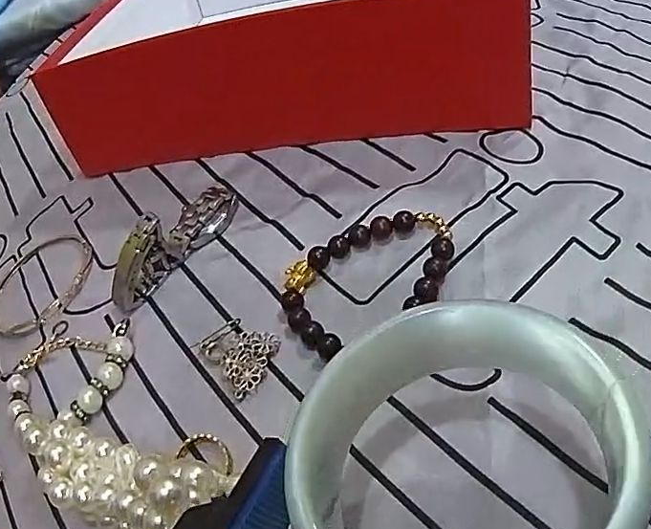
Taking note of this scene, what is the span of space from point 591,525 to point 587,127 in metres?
0.159

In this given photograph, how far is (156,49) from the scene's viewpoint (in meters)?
0.228

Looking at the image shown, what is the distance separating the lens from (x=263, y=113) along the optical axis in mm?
247

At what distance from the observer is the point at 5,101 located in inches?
16.92

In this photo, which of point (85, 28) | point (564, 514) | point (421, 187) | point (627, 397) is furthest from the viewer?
point (85, 28)

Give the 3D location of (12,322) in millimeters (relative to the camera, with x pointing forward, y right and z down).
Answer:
(241, -143, 23)

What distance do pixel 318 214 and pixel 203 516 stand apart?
5.85 inches

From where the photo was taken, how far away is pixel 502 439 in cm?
14.9

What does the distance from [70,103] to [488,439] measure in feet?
0.769

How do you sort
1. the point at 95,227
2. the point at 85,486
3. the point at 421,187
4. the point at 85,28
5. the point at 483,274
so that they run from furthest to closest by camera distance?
1. the point at 85,28
2. the point at 95,227
3. the point at 421,187
4. the point at 483,274
5. the point at 85,486

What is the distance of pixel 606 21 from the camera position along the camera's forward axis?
0.274 metres

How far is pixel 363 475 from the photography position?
6.07 inches

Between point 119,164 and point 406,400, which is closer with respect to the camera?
point 406,400

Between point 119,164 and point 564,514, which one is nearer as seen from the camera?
point 564,514

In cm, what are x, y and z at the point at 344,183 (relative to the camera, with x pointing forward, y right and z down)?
(23.3, 0.7, -3.2)

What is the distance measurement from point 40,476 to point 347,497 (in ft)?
0.314

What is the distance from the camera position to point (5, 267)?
0.269m

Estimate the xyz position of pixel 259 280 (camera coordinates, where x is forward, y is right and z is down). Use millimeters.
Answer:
(213, -24, 6)

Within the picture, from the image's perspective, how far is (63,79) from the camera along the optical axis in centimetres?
24.8

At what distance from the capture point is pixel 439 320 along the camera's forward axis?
0.119m

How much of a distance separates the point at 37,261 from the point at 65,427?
0.394ft

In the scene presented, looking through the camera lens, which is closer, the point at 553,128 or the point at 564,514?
the point at 564,514

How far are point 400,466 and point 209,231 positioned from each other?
127mm
